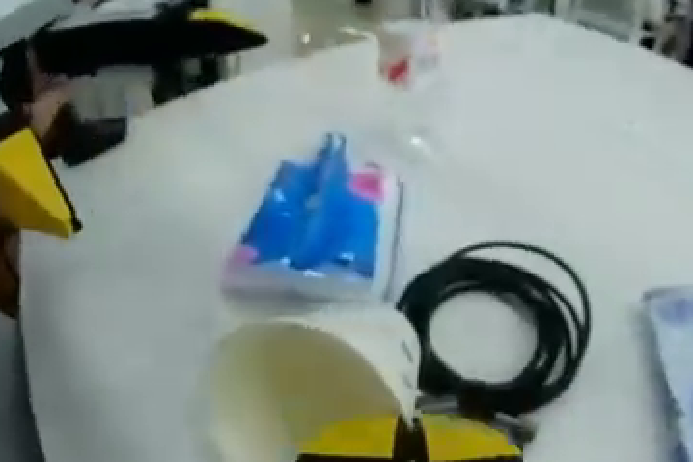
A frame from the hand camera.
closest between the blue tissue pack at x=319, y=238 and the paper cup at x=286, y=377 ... the paper cup
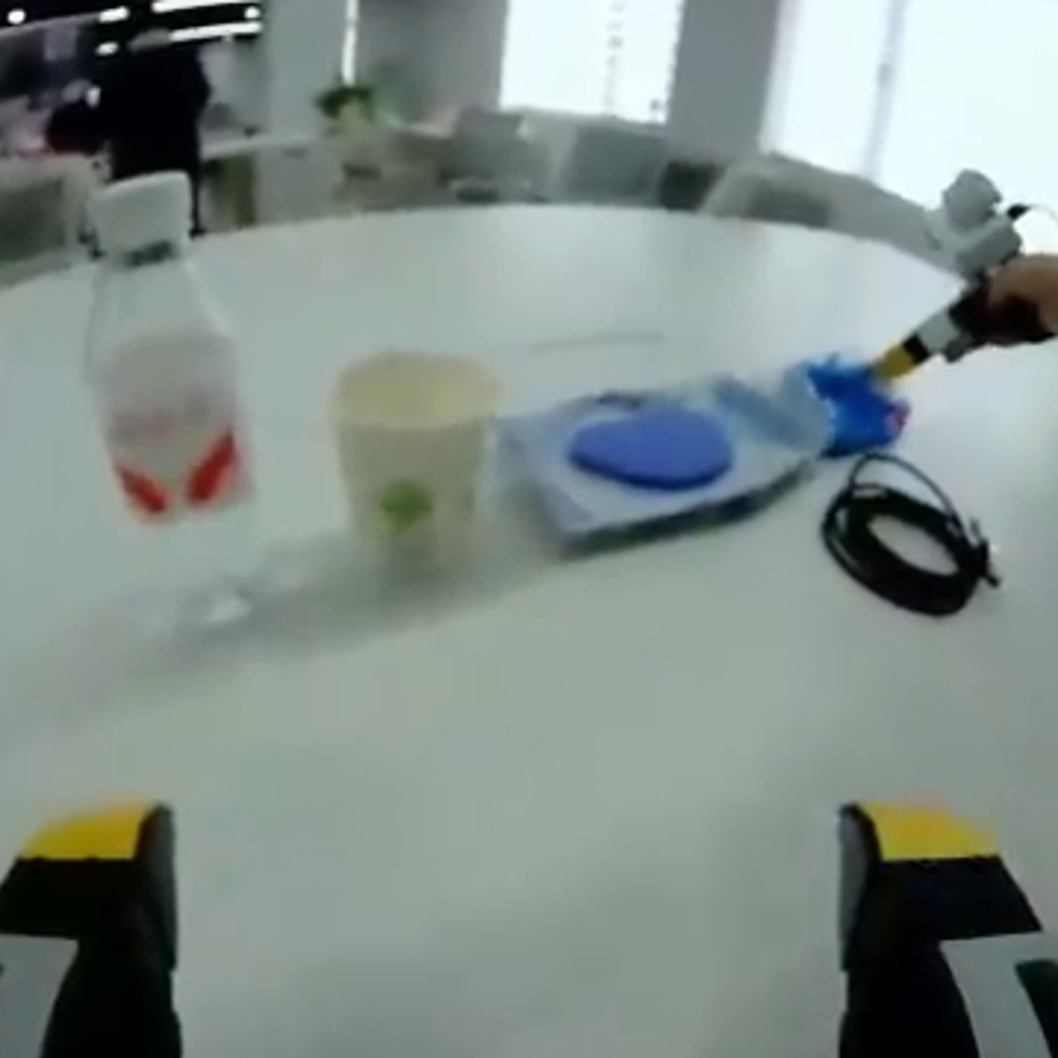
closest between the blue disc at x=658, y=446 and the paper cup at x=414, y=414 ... the paper cup
